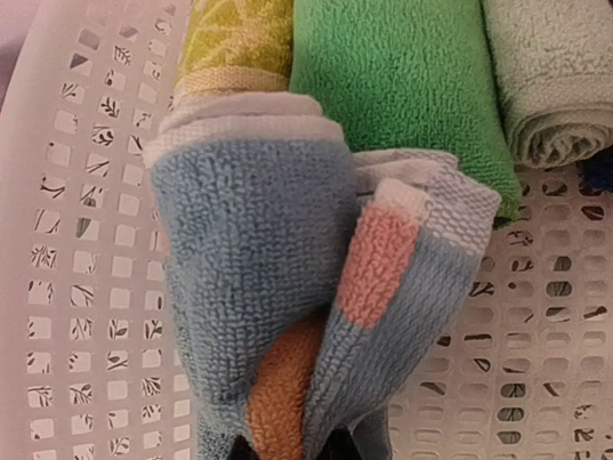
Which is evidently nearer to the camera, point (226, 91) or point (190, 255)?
point (190, 255)

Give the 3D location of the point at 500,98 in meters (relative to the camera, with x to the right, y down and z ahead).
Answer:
(0.053, -0.036, 0.094)

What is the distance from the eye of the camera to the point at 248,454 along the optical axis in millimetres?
64

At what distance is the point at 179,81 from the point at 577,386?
0.183m

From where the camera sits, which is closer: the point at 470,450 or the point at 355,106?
the point at 355,106

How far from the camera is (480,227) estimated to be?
7.1 centimetres

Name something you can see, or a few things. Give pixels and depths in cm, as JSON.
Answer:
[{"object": "blue towel", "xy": [253, 253], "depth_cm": 6.6}, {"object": "basket", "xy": [82, 299], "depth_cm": 10.5}]

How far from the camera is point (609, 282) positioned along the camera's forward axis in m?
0.118

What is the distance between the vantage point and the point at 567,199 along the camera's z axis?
128 mm

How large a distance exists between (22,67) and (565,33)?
0.155 meters

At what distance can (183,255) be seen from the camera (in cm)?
6.9

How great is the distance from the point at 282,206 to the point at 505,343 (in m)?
0.110

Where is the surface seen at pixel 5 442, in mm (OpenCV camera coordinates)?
(-85, 61, 76)

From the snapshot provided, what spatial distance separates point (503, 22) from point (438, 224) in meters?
0.067

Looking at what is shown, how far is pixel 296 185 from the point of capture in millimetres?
68

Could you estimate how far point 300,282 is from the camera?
6.9 centimetres

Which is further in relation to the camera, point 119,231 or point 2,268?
point 119,231

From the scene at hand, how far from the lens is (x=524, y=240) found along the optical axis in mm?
132
